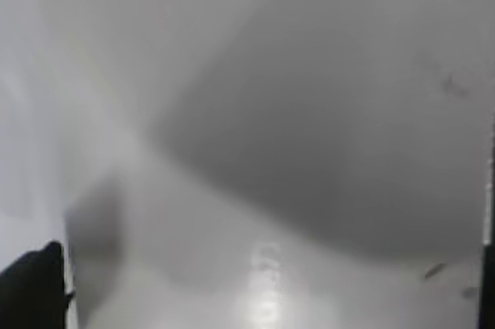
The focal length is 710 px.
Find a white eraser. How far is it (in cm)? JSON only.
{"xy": [277, 156], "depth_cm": 9.7}
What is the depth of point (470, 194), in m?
0.10
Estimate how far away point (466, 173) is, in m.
0.10
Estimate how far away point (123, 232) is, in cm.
10.4
